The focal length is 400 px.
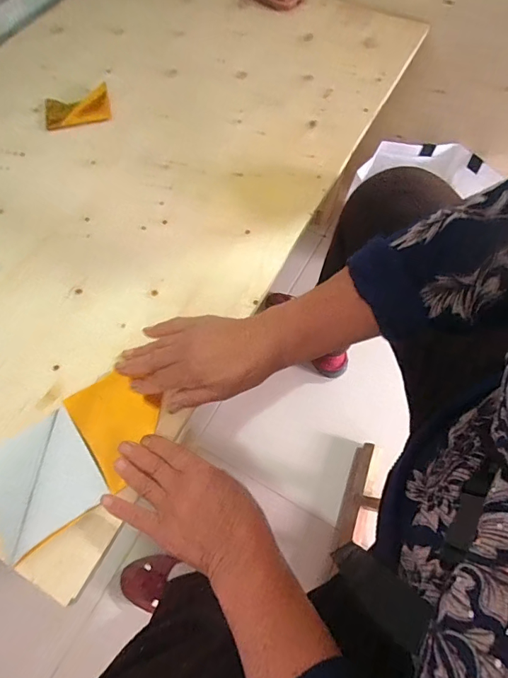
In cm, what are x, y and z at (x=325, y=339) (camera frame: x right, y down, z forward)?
(6.1, 0.0, 34.3)

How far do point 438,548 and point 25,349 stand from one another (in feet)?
1.476

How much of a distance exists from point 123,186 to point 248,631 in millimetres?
536

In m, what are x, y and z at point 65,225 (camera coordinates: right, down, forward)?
(-0.251, -0.151, 0.535)

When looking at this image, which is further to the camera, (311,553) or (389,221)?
(311,553)

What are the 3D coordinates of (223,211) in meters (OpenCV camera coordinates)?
(-0.040, -0.170, 0.535)

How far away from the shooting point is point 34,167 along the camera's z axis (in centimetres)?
58.5

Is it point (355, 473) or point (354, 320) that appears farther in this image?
point (355, 473)

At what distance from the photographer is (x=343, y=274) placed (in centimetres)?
34.3

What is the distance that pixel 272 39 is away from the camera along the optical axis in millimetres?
708

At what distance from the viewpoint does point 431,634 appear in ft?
0.674

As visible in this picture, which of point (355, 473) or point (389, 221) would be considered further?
point (355, 473)

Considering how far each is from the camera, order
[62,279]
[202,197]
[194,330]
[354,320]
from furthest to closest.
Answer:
[202,197], [62,279], [194,330], [354,320]

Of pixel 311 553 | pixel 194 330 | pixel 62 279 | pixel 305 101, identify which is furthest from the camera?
pixel 311 553

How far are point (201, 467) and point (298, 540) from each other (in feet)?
1.554

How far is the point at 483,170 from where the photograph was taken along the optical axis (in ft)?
2.736

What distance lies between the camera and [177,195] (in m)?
0.548

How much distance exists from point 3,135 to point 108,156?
0.571 ft

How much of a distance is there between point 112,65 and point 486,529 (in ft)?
2.703

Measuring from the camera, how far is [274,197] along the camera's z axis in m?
0.554

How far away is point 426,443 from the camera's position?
1.201 ft

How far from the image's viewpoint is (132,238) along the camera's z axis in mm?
524

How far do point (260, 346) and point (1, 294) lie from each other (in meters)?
0.344
